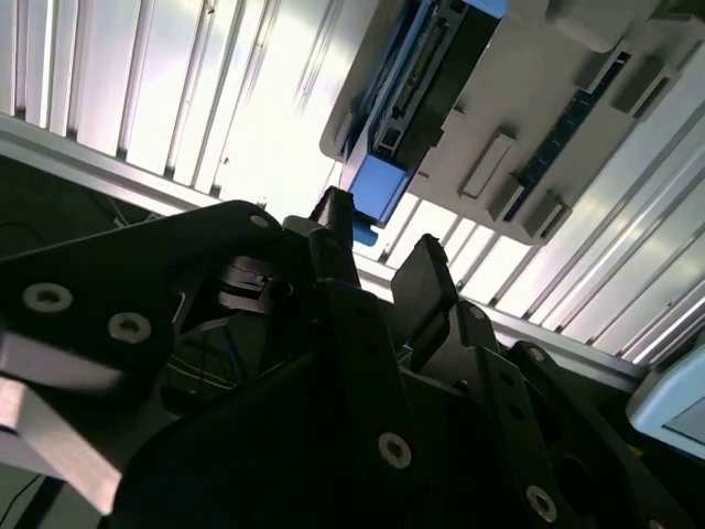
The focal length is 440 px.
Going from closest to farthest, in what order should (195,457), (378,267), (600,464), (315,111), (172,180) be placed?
(195,457)
(600,464)
(315,111)
(172,180)
(378,267)

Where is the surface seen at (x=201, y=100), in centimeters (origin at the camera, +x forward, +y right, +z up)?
(33.2, -11.4, 12.3)

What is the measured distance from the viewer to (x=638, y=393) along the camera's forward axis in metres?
0.452

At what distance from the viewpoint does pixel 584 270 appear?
1.321 ft

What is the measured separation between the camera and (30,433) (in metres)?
0.069

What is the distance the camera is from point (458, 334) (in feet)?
0.374

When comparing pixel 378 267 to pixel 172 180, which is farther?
pixel 378 267

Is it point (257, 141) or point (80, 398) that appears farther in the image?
point (257, 141)

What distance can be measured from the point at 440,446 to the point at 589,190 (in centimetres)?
34.7

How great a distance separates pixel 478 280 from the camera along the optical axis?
16.22 inches

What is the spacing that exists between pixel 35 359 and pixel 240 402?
0.030 metres

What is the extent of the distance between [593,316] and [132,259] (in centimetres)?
45.2

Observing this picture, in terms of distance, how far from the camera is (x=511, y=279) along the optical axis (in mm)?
412

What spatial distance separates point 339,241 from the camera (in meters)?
0.120

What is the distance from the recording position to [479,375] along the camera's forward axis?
96mm

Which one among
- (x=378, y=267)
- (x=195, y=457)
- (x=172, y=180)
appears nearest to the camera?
(x=195, y=457)

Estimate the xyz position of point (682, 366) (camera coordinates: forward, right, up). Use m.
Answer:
(0.412, 0.317, -0.101)

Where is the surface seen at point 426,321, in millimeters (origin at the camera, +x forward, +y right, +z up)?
(131, 23, -18)

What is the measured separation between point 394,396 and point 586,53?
0.320 meters

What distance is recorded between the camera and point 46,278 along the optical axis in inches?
2.76

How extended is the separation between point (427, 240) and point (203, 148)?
0.261 metres

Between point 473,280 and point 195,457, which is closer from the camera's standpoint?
point 195,457

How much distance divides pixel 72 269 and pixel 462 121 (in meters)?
0.301
